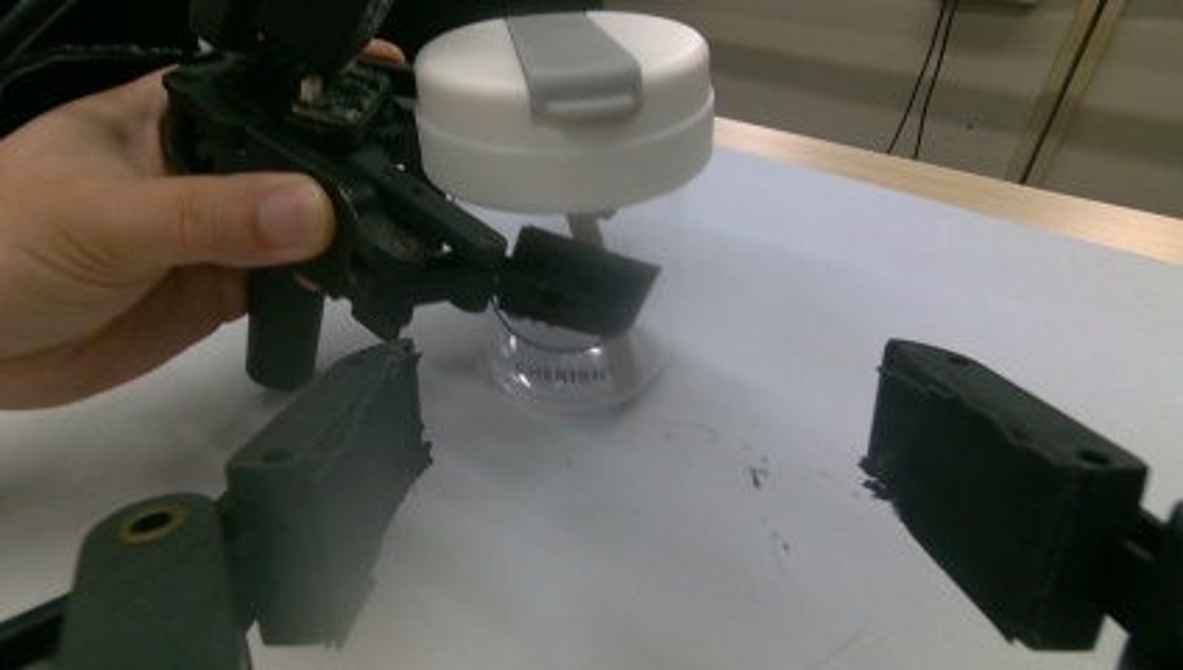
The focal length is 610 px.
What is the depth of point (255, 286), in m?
0.19
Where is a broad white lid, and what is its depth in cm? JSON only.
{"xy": [564, 96], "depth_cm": 13.3}
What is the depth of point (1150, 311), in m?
0.24
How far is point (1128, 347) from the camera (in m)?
0.23
